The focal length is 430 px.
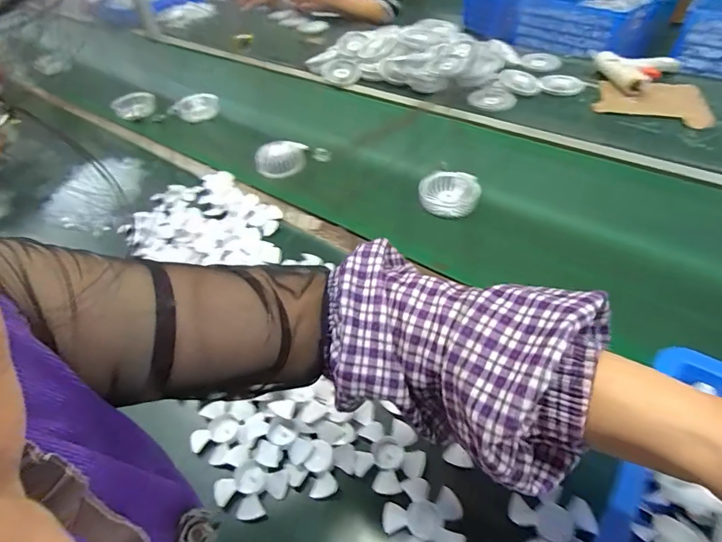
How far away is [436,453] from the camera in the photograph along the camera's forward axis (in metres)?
0.442

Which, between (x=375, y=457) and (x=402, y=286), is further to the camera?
(x=375, y=457)

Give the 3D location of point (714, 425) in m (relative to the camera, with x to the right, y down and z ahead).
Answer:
(0.142, 0.062, 0.176)

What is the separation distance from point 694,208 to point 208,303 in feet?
2.572

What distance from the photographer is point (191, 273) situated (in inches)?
10.09

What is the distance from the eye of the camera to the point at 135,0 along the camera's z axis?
1658 mm

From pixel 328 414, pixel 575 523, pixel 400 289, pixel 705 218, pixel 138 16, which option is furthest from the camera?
pixel 138 16

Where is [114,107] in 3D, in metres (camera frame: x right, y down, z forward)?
(-0.609, -0.404, 1.042)

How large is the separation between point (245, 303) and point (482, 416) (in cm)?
14.4

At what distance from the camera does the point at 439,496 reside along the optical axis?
409mm

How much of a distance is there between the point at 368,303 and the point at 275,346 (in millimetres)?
62

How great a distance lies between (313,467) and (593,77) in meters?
1.097

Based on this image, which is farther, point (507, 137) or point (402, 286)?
point (507, 137)

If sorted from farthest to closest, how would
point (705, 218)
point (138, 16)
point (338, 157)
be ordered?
1. point (138, 16)
2. point (338, 157)
3. point (705, 218)

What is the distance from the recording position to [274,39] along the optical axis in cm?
147.7

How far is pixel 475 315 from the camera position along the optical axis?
0.235m

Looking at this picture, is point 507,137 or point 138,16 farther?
point 138,16

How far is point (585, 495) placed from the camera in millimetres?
402

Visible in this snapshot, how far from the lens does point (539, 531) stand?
38.8cm

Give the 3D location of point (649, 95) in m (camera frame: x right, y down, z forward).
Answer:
(0.626, -0.381, 0.934)

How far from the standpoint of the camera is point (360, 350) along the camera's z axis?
0.837 feet

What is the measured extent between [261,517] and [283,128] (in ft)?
2.605

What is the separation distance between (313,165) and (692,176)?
67.6cm
